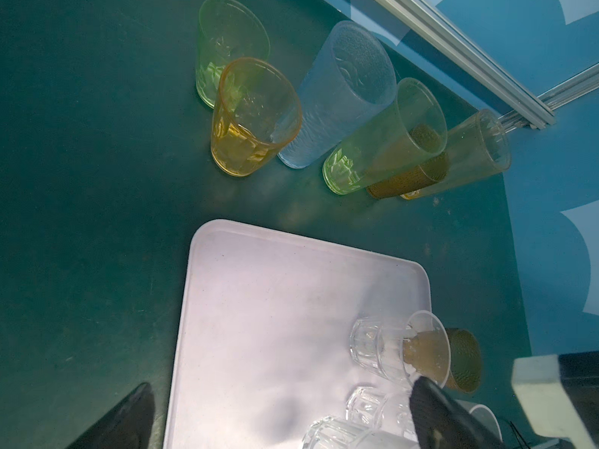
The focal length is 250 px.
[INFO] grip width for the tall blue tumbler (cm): 7.7
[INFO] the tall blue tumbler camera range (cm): 22.2
